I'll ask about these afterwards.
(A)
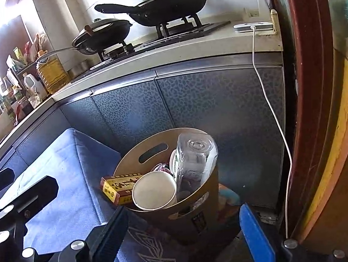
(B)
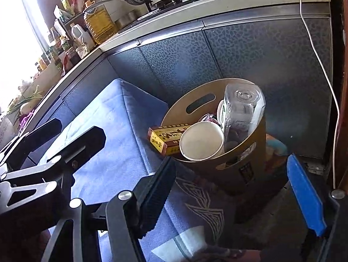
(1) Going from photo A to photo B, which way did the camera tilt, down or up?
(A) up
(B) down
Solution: B
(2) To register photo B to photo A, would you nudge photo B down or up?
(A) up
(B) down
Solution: B
